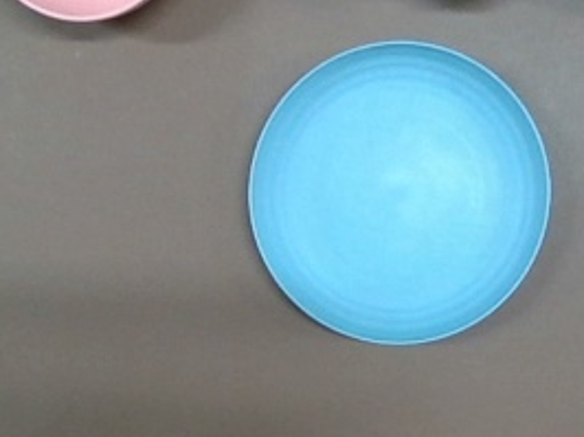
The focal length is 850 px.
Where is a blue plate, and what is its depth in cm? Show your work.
Pixel: (398, 192)
Opposite edges: (249, 194), (552, 194)
Span in pixels = 552 - 249 = 303 px
True span ≈ 20.7 cm
Depth = focal length · true span / span in pixels = 850 · 20.7 / 303 = 58.1 cm
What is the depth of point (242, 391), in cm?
61.3
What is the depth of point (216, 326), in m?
0.61
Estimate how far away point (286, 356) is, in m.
0.61
